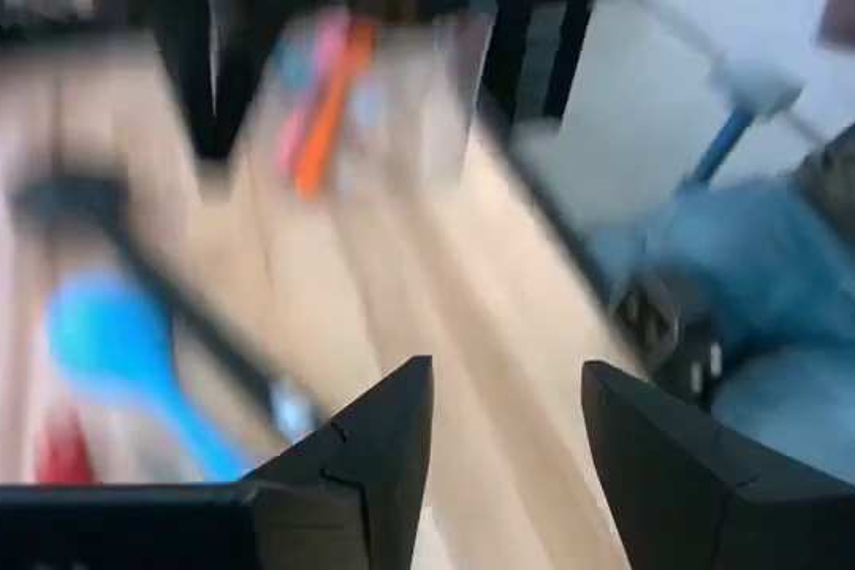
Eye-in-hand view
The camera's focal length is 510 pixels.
What side-to-side motion aligns the claw with the orange-tipped utensil near (x=315, y=155)? Reply in plain English.

Approximately 4.9 inches to the left.

Based on the wrist camera, what up or down move of the end effector aligns it with the orange-tipped utensil near (x=315, y=155)? Reply in plain English.

0.7 inches up relative to the gripper axis.

What is the projected distance from the fingertips to the orange-tipped utensil near (x=315, y=155) along the approach direction? Reply in plain English.

That'd be 12.3 inches.

